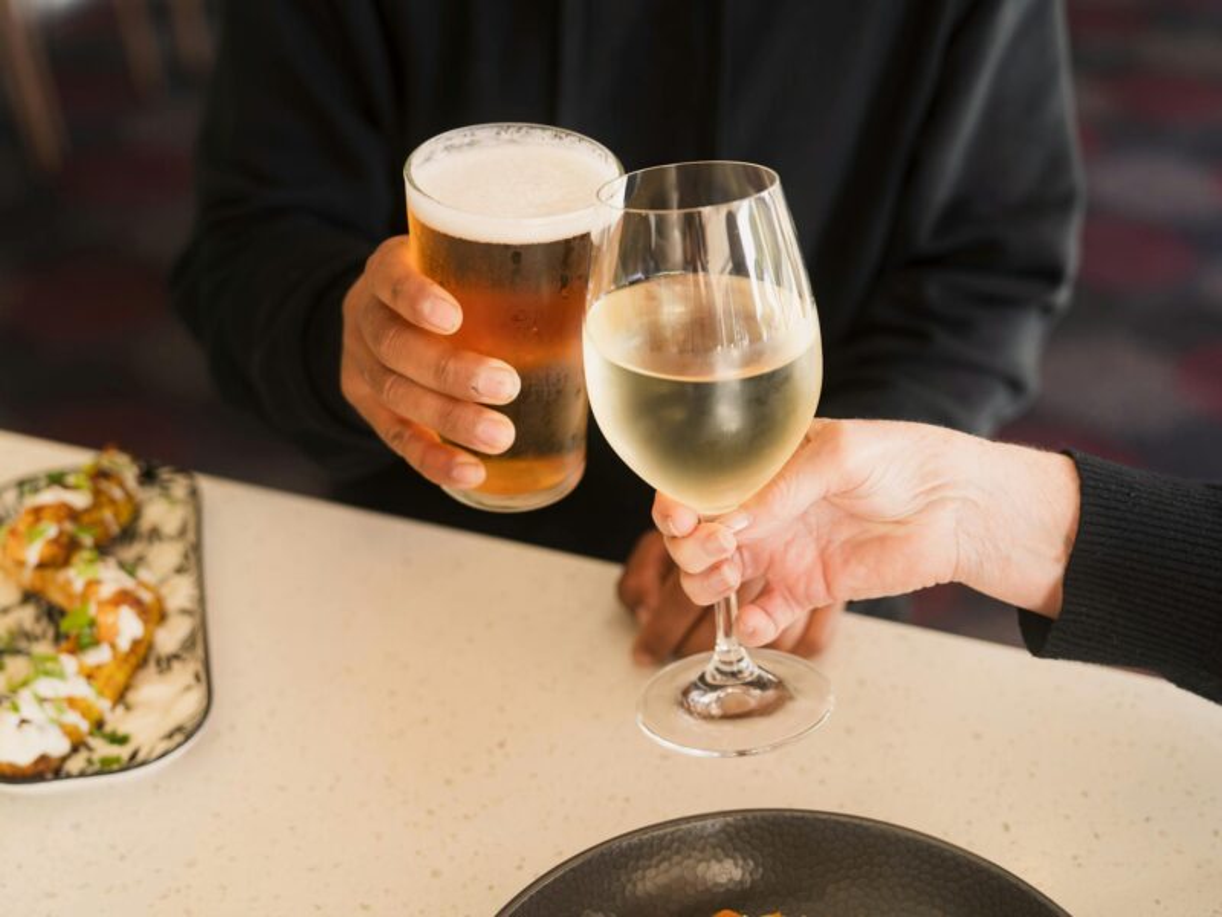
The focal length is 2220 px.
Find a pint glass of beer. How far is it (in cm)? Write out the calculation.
Location: (517, 283)
Endpoints: (495, 124), (541, 506)
Size in pixels = √((541 − 495)² + (506 − 124)²) = 385 px
Physical size ≈ 15.0 cm
Depth = focal length × physical size ÷ size in pixels = 2220 × 15.0 ÷ 385 = 86.5 cm
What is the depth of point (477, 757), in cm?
93.3
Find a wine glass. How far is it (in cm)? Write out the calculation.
Location: (706, 405)
Endpoints: (688, 162), (738, 754)
Size in pixels = √((738 − 688)² + (754 − 162)²) = 594 px
Physical size ≈ 21.6 cm
Depth = focal length × physical size ÷ size in pixels = 2220 × 21.6 ÷ 594 = 80.7 cm
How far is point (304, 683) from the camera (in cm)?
97.7
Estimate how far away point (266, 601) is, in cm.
103.1
